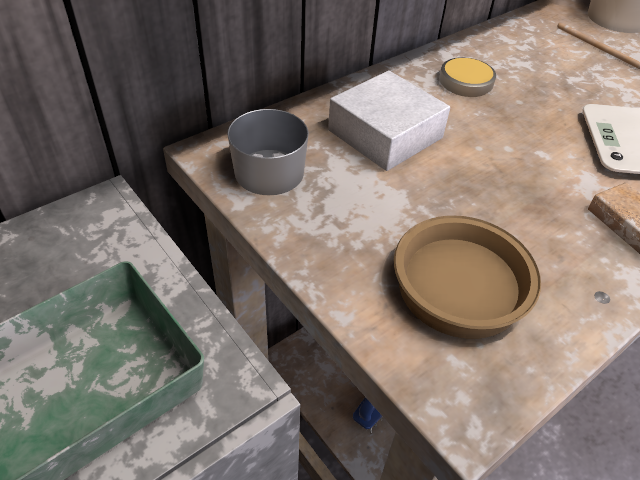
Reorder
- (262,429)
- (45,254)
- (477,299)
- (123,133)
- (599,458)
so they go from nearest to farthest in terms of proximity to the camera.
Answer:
1. (262,429)
2. (477,299)
3. (45,254)
4. (123,133)
5. (599,458)

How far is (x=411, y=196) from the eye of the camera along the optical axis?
0.80 metres

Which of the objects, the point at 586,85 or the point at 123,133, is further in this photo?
the point at 586,85

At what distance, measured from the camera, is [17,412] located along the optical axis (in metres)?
0.58

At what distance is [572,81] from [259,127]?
0.59 m

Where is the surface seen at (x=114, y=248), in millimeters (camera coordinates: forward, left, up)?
(742, 268, -11)

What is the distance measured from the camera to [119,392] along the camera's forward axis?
1.979 feet

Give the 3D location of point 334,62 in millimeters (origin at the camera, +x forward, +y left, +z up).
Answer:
(985, -25, 307)

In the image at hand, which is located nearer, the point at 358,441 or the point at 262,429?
the point at 262,429

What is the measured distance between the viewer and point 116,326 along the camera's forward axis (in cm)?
65.8

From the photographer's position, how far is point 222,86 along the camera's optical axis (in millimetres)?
865

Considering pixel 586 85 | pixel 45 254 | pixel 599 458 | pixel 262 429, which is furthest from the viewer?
pixel 599 458

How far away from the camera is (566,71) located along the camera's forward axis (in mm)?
1050

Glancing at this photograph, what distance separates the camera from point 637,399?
1578mm

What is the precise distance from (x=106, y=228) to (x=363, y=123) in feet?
1.27

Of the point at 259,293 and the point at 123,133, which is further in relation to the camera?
the point at 259,293

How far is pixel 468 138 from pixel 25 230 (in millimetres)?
660

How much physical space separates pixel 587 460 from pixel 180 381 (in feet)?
4.22

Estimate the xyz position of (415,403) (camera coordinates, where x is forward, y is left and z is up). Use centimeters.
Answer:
(59.0, -9.9, -16.9)

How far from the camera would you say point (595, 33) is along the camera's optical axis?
1155mm

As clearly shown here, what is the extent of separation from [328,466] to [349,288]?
0.89 metres

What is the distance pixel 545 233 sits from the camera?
0.77 metres

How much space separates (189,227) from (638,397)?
4.386 feet
